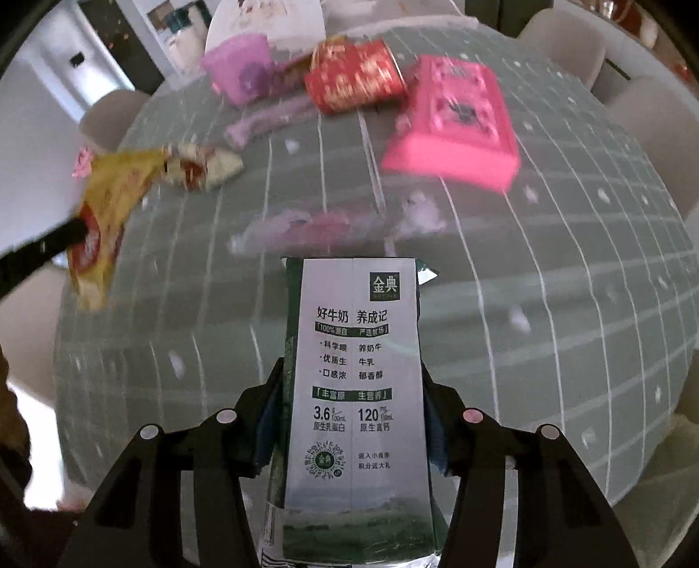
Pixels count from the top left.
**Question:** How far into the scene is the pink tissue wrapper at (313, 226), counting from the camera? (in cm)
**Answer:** 19.6cm

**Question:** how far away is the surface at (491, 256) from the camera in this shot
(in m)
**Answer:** 0.167m

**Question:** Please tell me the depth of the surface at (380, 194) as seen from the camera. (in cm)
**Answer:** 19.7cm

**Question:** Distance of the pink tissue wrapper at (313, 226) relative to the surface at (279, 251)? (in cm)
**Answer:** 3.0cm

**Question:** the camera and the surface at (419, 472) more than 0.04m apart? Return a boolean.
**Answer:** true

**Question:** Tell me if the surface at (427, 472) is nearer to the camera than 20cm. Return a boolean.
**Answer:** true

